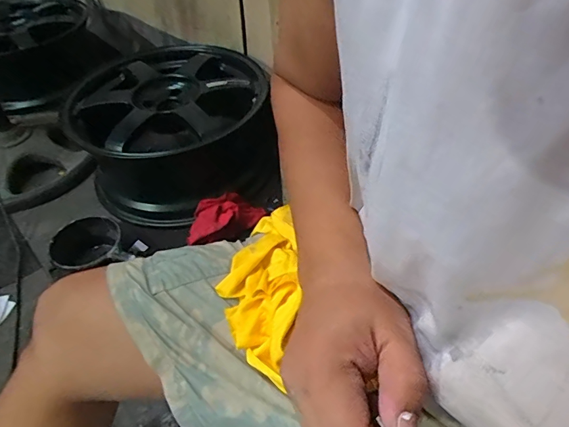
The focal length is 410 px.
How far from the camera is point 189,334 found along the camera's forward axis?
0.367 meters

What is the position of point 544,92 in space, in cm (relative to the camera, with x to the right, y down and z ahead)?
(9.4, -4.4, 14.9)

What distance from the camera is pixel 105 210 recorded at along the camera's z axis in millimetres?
1039

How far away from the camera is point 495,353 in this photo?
0.663 feet

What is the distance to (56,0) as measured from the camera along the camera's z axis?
4.582 ft

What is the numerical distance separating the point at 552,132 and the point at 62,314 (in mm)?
412

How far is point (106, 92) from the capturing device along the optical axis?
1.071 meters

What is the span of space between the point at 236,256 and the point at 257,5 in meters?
0.826

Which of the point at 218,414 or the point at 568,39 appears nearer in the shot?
the point at 568,39

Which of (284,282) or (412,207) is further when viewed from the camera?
(284,282)

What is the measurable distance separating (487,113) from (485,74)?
15mm

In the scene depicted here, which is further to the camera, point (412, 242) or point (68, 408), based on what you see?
point (68, 408)

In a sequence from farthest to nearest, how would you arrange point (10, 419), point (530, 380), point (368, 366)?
point (10, 419) → point (368, 366) → point (530, 380)

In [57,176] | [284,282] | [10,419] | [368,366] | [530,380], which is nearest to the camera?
[530,380]

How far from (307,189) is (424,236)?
0.143 meters

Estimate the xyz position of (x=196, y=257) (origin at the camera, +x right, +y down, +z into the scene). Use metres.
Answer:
(-0.091, 0.045, 0.426)

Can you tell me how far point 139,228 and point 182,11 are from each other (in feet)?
2.393

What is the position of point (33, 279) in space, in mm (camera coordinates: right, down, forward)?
(-514, 135, 845)

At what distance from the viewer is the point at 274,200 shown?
1.007 m

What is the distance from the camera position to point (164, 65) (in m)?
1.042

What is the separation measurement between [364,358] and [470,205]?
0.338 feet

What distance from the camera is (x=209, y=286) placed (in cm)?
39.5

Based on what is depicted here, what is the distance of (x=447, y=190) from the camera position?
182 mm
